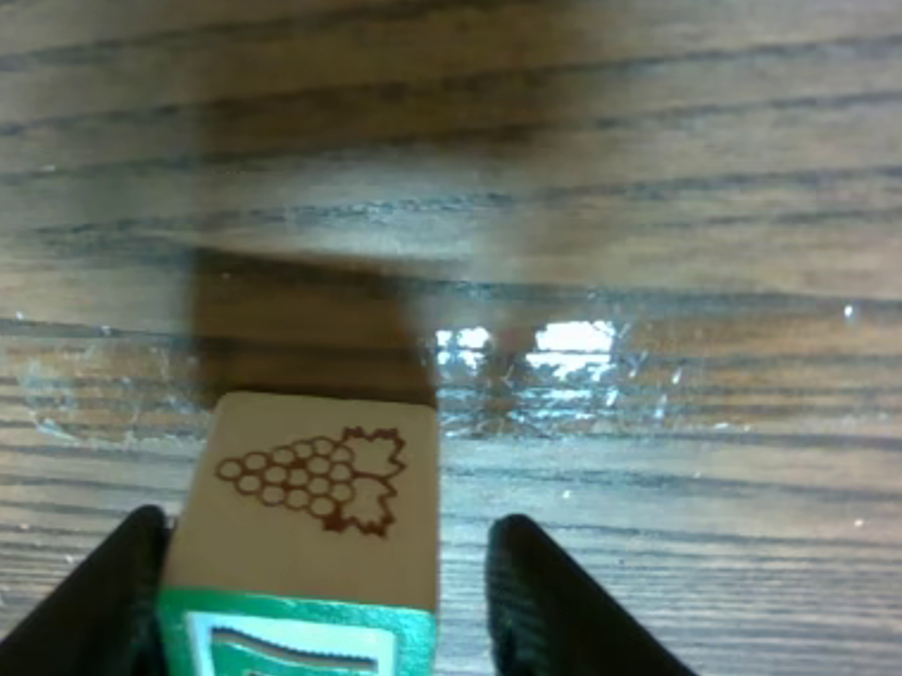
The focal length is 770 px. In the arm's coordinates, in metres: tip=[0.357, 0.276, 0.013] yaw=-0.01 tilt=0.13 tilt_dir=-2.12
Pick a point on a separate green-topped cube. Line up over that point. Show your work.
Separate green-topped cube: at (298, 601)
Where the gripper would land: (350, 551)
Error right in the image ≈ -0.004 m
Error up in the image ≈ 0.010 m (as if seen from straight overhead; perspective puts the point's pixel below the landing spot)
Image right, in the arm's axes = (cos(yaw), sin(yaw)) = (cos(-0.01), sin(-0.01)) = (1.000, -0.010)
Image up, in the arm's axes = (-sin(yaw), cos(yaw)) = (0.010, 1.000)
Move = error right × image right + error up × image up = -0.004 × (1.000, -0.010) + 0.010 × (0.010, 1.000) = (-0.004, 0.010) m
Target = tip + move = (0.357, 0.276) + (-0.004, 0.010) = (0.353, 0.286) m
Distance to move = √((-0.004)² + 0.010²) = 0.011 m
Lined up before moving (within 0.02 m)? 0.011 < 0.02, so yes
